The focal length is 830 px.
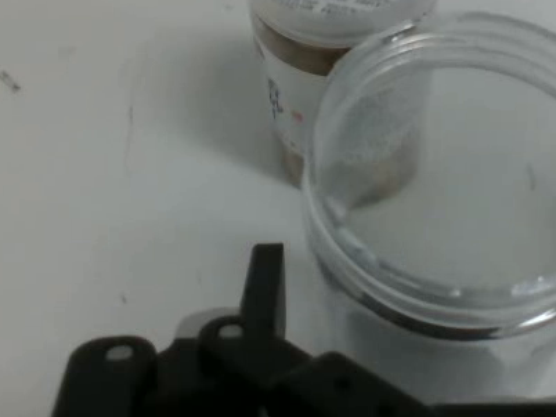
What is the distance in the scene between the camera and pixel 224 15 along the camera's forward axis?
1.297 ft

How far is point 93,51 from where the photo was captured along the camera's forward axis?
1.286 ft

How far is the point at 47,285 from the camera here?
34.0 cm

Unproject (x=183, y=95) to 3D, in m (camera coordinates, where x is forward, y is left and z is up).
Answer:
(0.376, 0.042, 0.051)

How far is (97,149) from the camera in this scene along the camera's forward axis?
367 millimetres

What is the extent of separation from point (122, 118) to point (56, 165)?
35 mm

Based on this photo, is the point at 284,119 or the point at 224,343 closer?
the point at 224,343

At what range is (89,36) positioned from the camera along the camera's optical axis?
0.397m

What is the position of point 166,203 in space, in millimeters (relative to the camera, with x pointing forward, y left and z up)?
(352, 46, 2)

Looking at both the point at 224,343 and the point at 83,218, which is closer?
the point at 224,343

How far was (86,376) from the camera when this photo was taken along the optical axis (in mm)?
127

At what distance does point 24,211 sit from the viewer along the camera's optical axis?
35.7 cm

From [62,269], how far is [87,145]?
0.190ft

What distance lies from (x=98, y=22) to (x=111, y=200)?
97 millimetres

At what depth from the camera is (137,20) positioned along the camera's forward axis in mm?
398

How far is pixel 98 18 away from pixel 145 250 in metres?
0.126

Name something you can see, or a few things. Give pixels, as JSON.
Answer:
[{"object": "jar", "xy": [473, 188]}]

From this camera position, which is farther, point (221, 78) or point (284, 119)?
point (221, 78)
